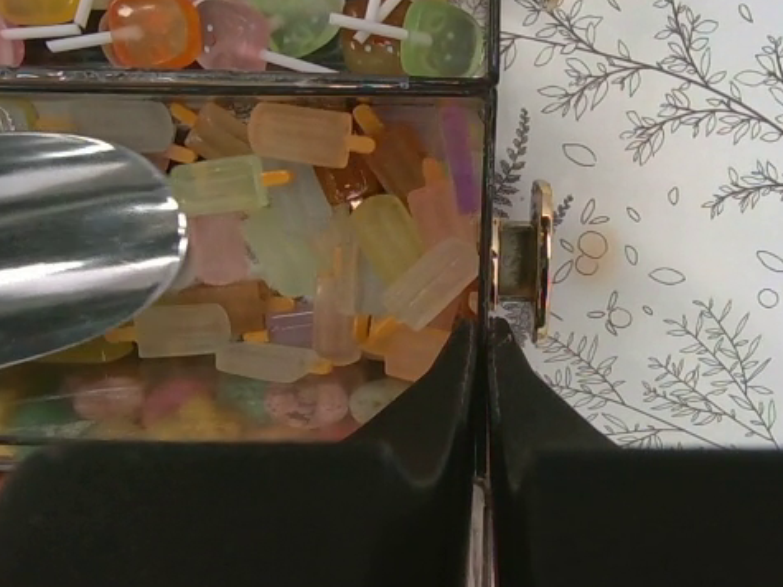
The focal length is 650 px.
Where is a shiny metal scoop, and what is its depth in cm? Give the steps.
Pixel: (71, 221)
Edges: (74, 136), (74, 345)
Span in pixels = 345 - 136 = 209 px
True span ≈ 5.4 cm
Depth = focal length × true span / span in pixels = 650 × 5.4 / 209 = 16.8 cm
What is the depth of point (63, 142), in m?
0.165
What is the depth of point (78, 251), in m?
0.162
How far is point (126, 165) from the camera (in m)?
0.167
